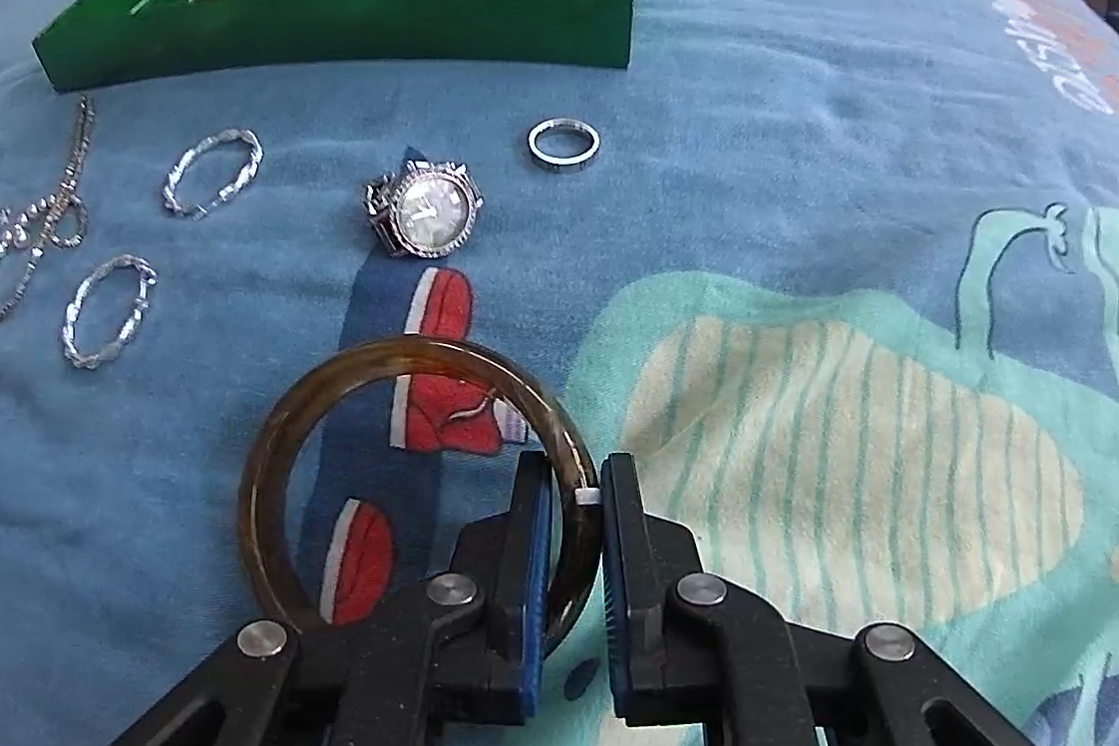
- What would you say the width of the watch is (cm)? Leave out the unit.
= 3.0
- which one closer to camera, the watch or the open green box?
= watch
